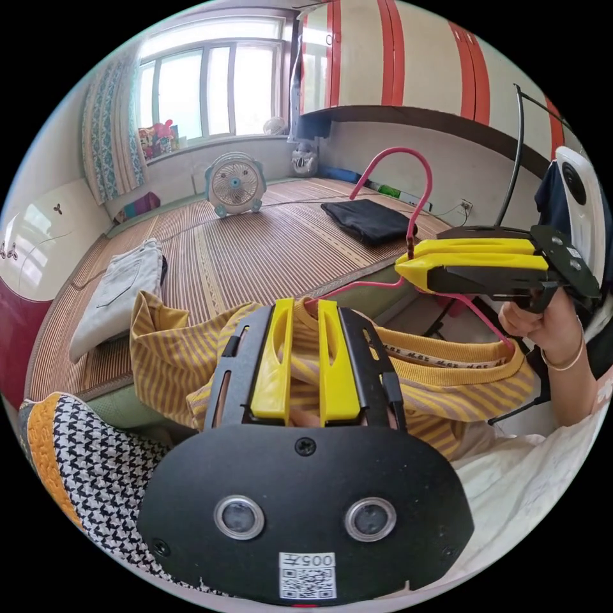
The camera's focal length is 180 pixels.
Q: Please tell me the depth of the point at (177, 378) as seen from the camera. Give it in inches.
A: 12.3 in
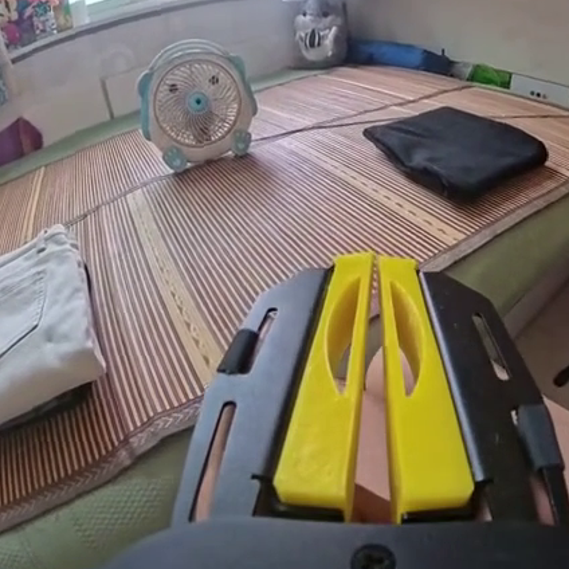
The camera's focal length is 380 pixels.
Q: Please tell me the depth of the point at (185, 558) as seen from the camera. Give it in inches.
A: 2.0 in
